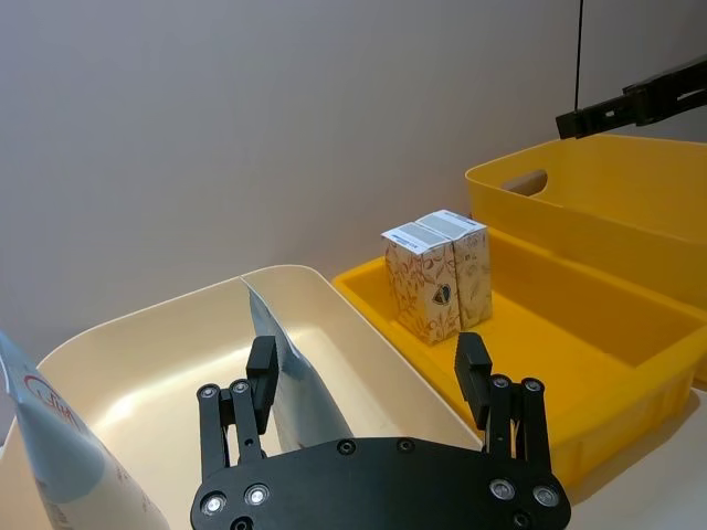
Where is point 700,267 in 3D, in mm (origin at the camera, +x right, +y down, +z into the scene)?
(223, 0, 275)

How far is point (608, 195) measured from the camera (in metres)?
0.528

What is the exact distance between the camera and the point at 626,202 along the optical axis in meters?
0.511

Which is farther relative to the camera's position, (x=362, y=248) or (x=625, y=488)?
(x=362, y=248)

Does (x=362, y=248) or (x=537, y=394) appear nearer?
(x=537, y=394)

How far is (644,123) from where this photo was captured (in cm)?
27.0

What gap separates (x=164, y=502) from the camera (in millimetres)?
310

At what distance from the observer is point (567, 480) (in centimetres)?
25.8

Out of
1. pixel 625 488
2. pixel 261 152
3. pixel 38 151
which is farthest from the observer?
pixel 261 152

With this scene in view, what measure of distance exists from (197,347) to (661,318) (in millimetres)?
393

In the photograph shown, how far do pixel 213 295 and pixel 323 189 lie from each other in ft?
0.491

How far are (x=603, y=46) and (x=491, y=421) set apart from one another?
1.803 ft

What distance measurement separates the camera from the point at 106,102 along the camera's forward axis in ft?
1.102

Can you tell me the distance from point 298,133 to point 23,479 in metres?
0.333

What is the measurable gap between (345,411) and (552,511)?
26.4 centimetres

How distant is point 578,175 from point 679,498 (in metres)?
0.396

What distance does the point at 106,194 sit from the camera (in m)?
0.360

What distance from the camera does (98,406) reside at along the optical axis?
1.274 ft

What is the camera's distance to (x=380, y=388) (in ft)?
1.092

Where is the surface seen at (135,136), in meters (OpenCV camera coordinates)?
(-0.177, -0.107, 0.352)

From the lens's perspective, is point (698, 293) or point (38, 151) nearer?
point (698, 293)

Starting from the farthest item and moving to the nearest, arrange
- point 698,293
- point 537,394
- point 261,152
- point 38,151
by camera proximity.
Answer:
point 261,152 > point 38,151 > point 698,293 > point 537,394

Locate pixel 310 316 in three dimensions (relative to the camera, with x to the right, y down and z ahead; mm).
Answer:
(-42, 50, 445)
